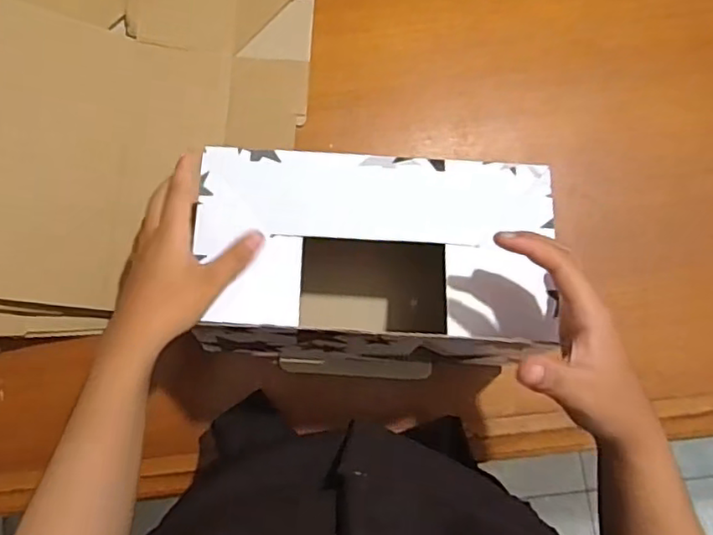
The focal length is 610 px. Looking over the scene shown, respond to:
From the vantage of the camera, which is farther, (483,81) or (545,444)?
(483,81)

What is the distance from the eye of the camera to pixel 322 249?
0.542 m

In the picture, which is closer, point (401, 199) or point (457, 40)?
point (401, 199)

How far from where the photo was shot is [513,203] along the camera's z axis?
498mm

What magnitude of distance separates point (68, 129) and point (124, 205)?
8.6 centimetres

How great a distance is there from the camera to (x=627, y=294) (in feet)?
1.955

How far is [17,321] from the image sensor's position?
50.9 centimetres

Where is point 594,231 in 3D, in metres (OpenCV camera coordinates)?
(0.220, -0.034, 0.601)

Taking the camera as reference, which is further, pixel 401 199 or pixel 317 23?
pixel 317 23

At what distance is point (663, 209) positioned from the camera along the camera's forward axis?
2.027 feet

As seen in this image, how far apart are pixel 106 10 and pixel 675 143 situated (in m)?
0.569

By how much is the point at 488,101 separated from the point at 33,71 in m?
0.435

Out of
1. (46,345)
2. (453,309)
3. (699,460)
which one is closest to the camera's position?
(453,309)

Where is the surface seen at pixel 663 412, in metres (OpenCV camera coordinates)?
(0.274, 0.130, 0.589)

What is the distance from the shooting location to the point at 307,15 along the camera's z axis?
2.028ft

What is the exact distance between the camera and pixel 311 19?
61.8cm

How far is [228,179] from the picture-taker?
477 mm

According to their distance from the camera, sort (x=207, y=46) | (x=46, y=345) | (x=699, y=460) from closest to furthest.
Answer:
(x=46, y=345), (x=207, y=46), (x=699, y=460)

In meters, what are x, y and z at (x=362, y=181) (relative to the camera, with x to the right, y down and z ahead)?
(0.004, -0.069, 0.490)

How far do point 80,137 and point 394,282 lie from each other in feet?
1.064

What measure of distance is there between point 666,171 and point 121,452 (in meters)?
0.552

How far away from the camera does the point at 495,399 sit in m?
0.592

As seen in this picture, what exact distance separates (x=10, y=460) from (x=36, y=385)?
7.8cm
